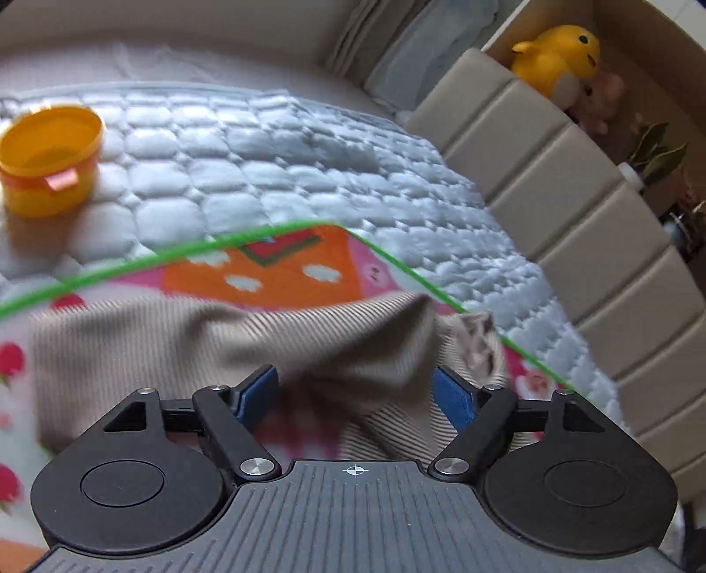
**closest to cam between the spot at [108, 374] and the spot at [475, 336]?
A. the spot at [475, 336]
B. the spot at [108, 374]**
B. the spot at [108, 374]

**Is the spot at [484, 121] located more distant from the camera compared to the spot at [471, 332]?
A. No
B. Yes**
B. Yes

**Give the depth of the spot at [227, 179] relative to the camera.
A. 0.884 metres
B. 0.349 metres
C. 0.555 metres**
B. 0.349 metres

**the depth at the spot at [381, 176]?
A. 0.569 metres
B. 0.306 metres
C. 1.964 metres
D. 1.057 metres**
A. 0.569 metres

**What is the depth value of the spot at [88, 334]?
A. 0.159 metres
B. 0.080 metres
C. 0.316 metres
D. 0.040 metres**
A. 0.159 metres

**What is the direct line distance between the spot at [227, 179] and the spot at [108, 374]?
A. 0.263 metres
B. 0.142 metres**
A. 0.263 metres

